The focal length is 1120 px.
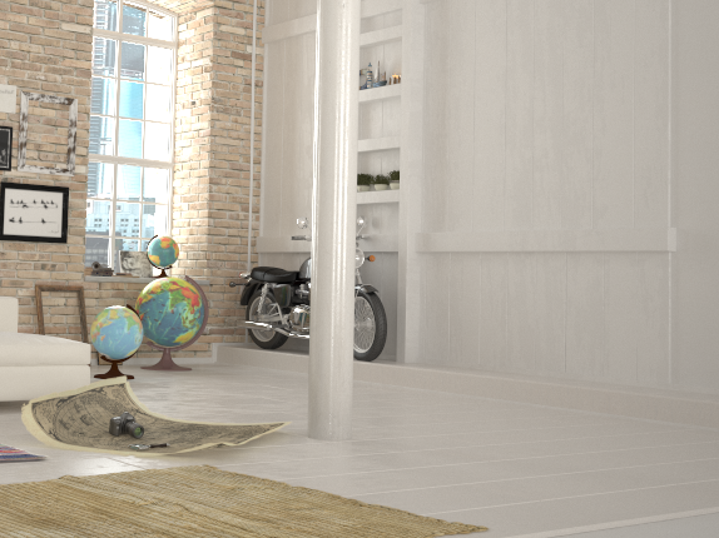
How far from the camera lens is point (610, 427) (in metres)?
7.51

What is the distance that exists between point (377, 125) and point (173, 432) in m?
5.25

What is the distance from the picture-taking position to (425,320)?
33.4 feet

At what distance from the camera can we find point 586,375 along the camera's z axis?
8953mm

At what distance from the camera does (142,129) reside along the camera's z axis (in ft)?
38.1

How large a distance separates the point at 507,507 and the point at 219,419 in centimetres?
261

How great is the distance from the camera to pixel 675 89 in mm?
8543

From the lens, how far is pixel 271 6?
11.9 meters

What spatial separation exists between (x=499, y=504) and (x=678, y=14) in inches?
201

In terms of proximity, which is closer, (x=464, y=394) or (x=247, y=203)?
(x=464, y=394)

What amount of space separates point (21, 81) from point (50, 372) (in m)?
4.18

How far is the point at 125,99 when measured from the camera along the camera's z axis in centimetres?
1147

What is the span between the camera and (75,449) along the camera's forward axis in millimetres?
5238

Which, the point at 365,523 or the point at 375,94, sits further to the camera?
the point at 375,94

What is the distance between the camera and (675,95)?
28.0 ft

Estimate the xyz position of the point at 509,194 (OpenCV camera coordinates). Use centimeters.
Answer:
(120, -62, 955)

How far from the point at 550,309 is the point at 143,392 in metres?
3.28

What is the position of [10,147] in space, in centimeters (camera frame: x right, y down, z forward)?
(-315, -111, 979)

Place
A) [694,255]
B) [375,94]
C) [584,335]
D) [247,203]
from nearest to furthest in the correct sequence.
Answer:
[694,255] → [584,335] → [375,94] → [247,203]

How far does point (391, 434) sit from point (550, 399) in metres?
2.32

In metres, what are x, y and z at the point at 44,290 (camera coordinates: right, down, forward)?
(-2.89, 0.22, 10.04)

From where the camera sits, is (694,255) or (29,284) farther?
(29,284)

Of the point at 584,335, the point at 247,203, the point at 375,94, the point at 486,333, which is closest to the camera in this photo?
the point at 584,335
